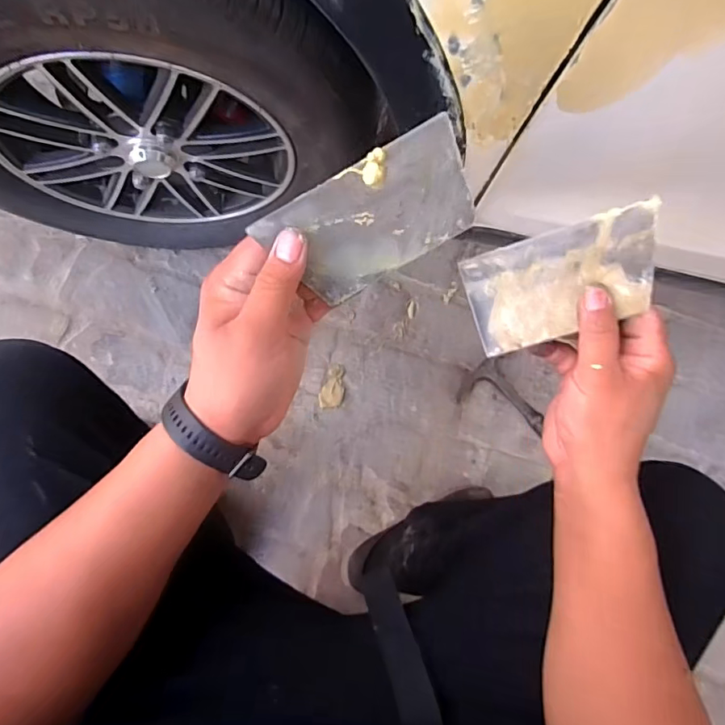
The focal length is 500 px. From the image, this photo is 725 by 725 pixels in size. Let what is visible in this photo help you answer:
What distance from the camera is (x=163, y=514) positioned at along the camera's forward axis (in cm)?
30.7

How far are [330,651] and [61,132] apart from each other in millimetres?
627

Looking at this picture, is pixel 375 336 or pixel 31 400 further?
pixel 375 336

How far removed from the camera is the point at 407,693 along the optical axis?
15.34 inches

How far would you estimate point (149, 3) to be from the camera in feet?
1.286

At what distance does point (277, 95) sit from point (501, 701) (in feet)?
1.974

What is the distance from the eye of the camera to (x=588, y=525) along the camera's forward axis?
345 mm

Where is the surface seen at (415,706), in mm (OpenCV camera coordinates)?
(41, 264, 384)

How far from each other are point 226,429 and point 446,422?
0.653 meters

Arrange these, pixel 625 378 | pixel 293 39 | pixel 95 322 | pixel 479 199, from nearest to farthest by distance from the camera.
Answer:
pixel 625 378 → pixel 293 39 → pixel 479 199 → pixel 95 322

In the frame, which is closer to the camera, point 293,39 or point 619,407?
point 619,407

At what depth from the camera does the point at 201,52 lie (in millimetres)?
443

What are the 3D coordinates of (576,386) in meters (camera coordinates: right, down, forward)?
(0.146, 0.016, 0.341)

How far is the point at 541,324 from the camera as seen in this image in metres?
0.366

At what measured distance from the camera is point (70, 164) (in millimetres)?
642

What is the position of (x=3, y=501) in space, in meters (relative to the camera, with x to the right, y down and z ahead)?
(-0.240, 0.093, 0.333)

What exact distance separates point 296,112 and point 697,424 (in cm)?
92.3

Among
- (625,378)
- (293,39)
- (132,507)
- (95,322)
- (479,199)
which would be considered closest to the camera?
(132,507)

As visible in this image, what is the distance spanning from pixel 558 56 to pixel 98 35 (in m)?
0.371

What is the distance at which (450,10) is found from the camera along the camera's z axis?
1.070 feet

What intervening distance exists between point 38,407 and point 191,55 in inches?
13.04

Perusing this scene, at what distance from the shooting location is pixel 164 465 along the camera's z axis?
0.306 m

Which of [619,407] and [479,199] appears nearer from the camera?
[619,407]
